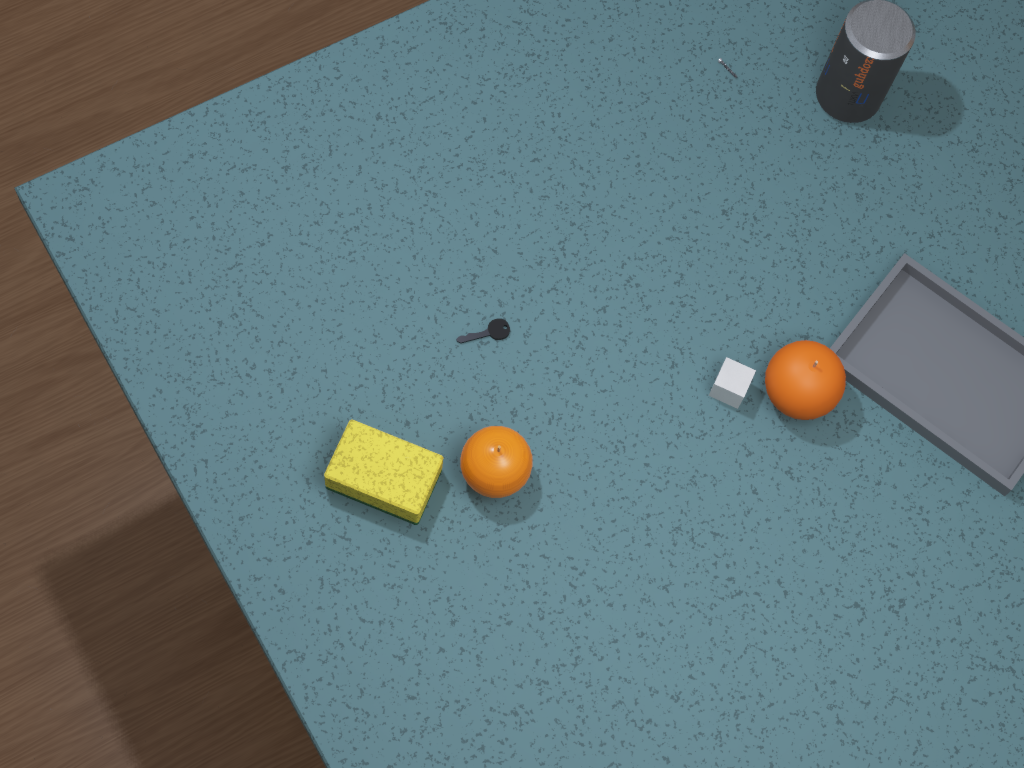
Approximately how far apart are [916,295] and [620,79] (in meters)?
0.36

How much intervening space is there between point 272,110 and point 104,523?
0.90 m

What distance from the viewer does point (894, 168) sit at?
1637 millimetres

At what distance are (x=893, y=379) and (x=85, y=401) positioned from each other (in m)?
1.26

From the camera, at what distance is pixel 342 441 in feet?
4.78

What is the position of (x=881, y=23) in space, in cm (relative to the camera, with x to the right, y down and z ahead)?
(34.1, -33.3, 155.2)

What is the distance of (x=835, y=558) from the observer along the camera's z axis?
148.6 cm

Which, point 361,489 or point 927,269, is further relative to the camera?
point 927,269

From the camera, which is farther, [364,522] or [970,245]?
[970,245]

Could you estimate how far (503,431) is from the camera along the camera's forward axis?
1.45 meters

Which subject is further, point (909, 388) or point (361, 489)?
point (909, 388)

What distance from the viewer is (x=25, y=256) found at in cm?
244.6

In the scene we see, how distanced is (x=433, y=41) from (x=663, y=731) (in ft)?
2.30

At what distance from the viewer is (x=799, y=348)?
149.2cm

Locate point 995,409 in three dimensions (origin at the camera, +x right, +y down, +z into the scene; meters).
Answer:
(0.445, 0.023, 1.547)

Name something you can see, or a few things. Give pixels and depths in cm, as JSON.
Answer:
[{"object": "key", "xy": [491, 331], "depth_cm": 153.9}, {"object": "tray", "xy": [941, 370], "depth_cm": 155.8}]

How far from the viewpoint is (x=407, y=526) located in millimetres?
1469

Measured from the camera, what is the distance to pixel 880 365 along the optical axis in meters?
1.55
